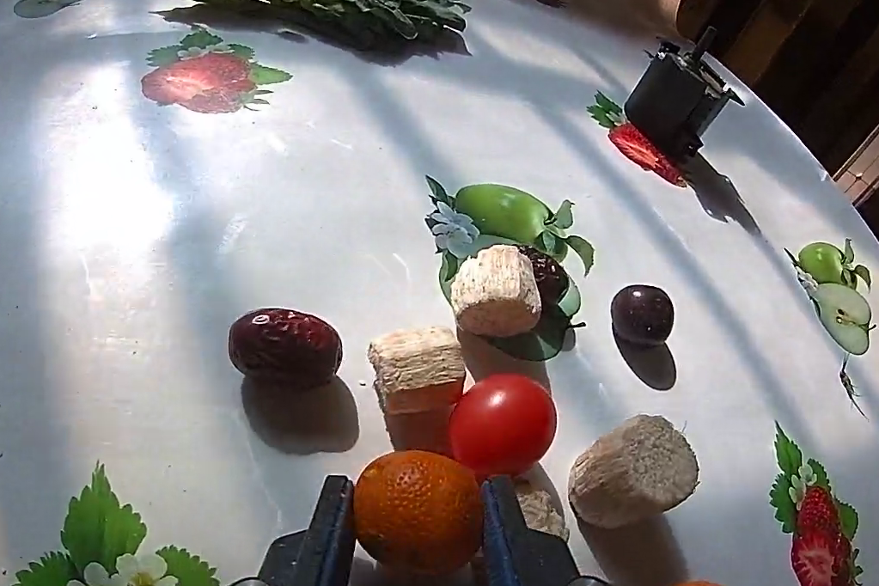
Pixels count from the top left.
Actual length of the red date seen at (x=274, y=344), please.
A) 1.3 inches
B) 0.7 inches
A
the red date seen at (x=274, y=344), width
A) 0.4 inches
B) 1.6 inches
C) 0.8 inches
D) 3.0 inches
C
